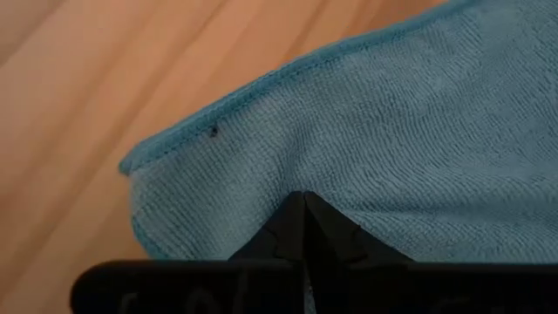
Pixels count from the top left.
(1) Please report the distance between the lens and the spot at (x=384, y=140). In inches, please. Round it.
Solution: 5 in
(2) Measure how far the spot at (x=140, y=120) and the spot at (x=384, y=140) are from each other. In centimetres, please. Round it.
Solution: 9 cm
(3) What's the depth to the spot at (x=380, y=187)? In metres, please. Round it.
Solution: 0.11 m
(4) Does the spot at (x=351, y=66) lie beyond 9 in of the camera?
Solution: no
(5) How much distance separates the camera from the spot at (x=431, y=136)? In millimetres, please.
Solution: 119 mm
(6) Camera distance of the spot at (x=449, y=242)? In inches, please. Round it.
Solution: 4 in
